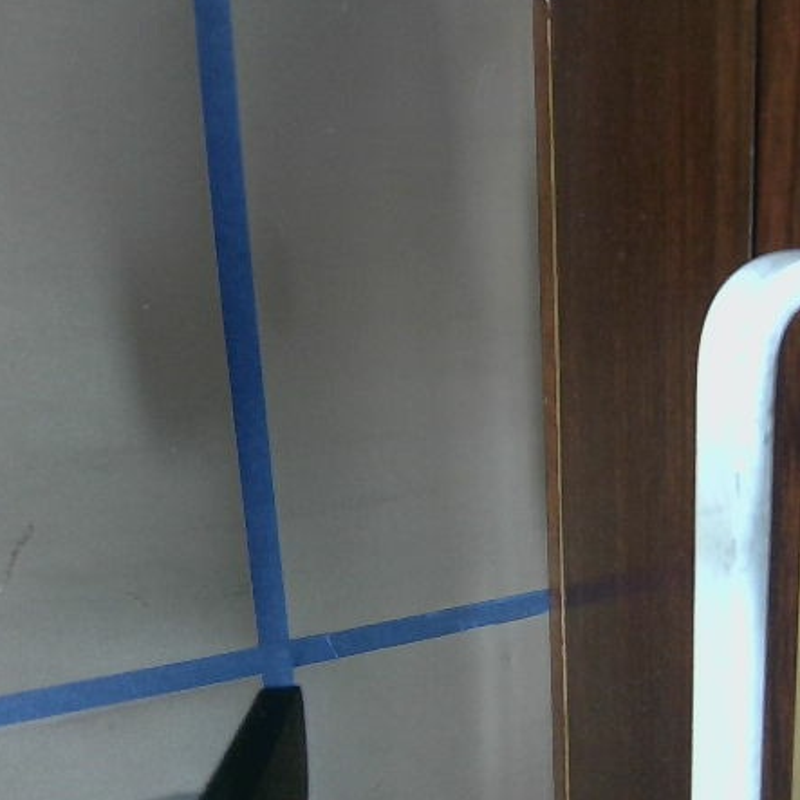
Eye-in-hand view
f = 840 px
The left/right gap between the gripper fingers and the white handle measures 3.2 centimeters to the right.
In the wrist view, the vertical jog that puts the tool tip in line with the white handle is 7.6 centimeters up.
